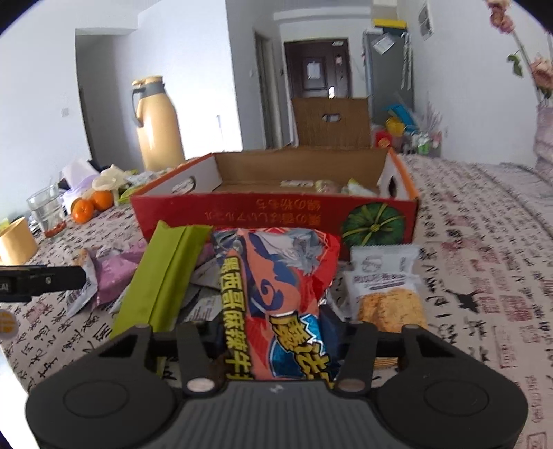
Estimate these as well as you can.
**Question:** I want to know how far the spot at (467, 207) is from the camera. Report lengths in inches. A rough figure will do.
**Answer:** 13 in

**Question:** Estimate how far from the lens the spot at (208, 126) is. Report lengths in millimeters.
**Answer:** 2704 mm

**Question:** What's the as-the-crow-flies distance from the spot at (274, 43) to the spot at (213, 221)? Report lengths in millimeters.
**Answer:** 4615 mm

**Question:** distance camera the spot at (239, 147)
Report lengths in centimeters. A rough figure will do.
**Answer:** 278 cm

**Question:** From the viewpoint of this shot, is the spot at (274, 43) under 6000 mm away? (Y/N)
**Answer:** Y

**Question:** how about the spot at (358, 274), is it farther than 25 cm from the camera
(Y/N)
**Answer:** N

